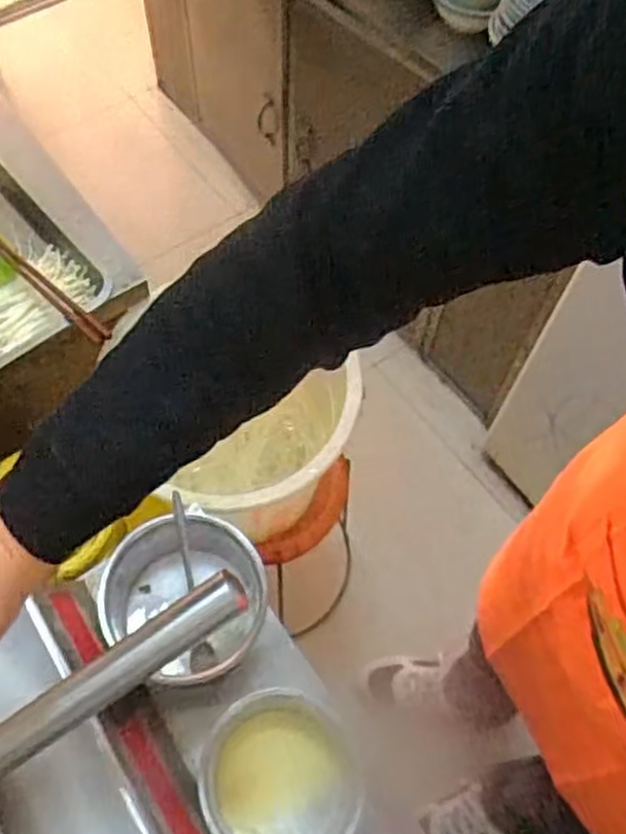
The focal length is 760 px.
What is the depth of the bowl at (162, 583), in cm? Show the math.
Endpoints: (185, 510), (184, 686)
Actual size ≈ 17.5 cm
Size in the image = √((185 − 184)² + (686 − 510)²) = 176 px
Distance from the camera = focal length × actual size / size in the image = 760 × 17.5 / 176 = 75.6 cm
